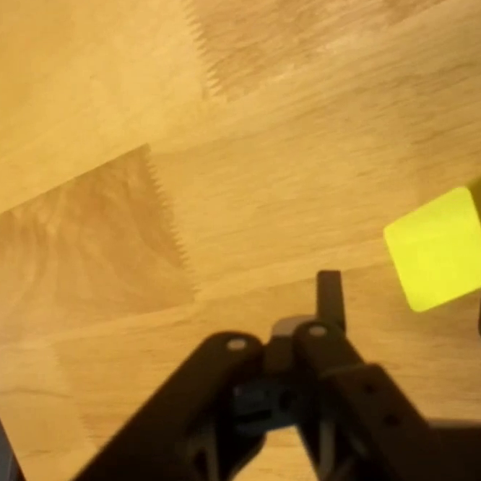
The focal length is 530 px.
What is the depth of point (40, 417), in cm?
35.1
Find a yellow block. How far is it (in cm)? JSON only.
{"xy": [449, 240], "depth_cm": 15.1}
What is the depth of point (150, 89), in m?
0.233
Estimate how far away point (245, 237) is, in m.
0.228
